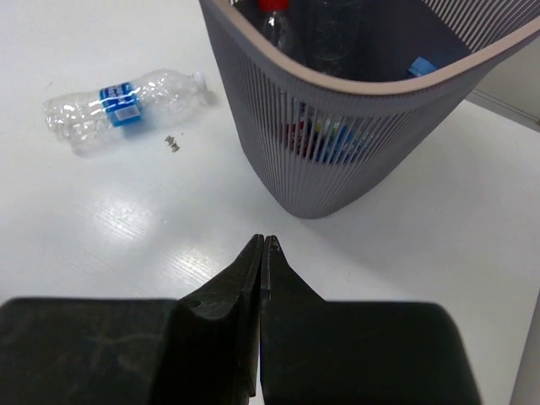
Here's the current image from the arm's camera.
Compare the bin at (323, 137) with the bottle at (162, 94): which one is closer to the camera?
The bin.
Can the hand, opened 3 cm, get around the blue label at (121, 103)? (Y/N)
N.
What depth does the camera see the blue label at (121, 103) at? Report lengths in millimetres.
460 mm.
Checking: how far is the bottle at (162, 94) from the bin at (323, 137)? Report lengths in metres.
0.337 m.
